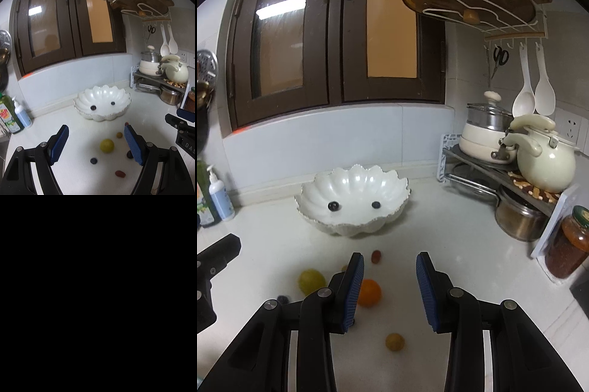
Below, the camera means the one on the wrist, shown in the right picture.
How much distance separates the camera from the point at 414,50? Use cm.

50.4 centimeters

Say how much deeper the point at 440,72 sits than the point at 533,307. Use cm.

32.8 centimeters

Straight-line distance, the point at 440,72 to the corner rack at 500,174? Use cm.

43.2 centimeters

